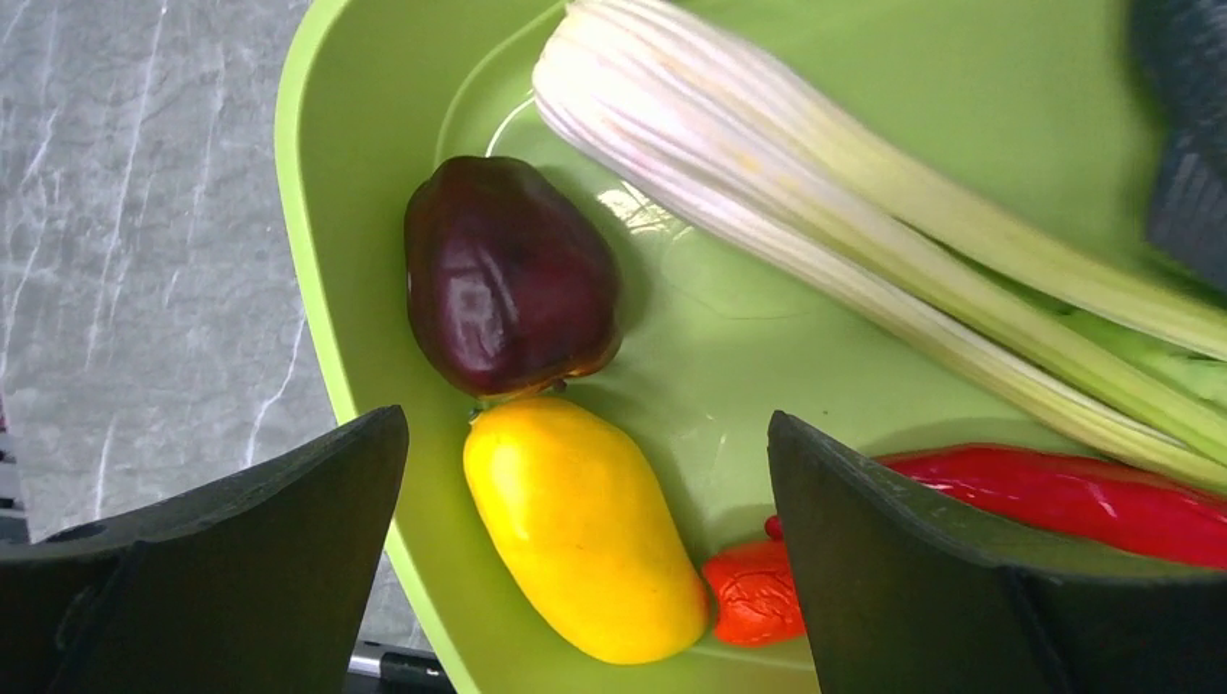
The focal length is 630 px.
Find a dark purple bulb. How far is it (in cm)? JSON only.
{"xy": [505, 275], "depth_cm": 18.4}
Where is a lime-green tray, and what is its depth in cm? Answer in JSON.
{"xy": [307, 247], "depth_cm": 18.5}
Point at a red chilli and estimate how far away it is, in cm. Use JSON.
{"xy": [1071, 492], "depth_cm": 20.5}
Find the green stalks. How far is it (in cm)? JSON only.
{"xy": [868, 247], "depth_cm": 19.4}
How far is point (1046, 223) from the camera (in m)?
0.215
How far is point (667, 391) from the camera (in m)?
0.253
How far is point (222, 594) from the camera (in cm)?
7.9
